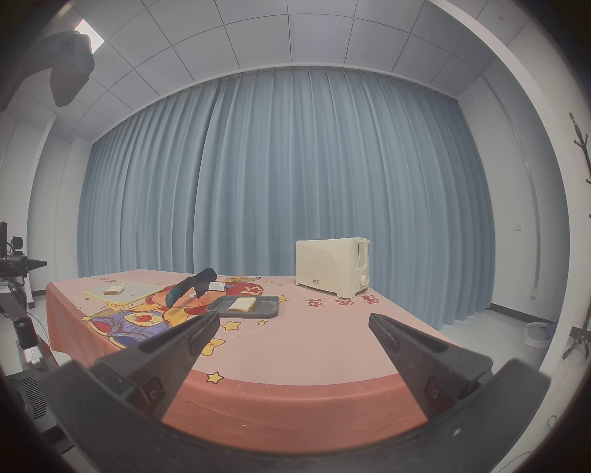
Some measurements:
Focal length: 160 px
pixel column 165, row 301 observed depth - 10 in
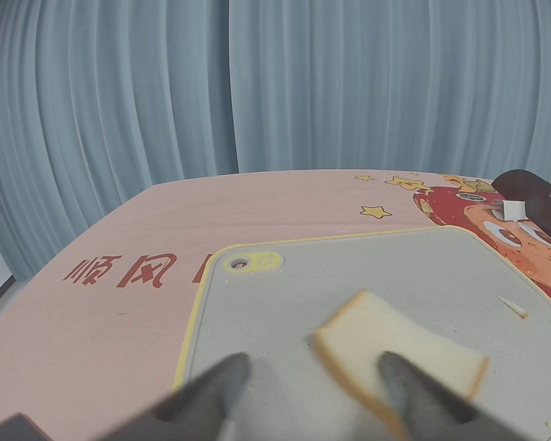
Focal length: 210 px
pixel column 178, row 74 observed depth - 31 in
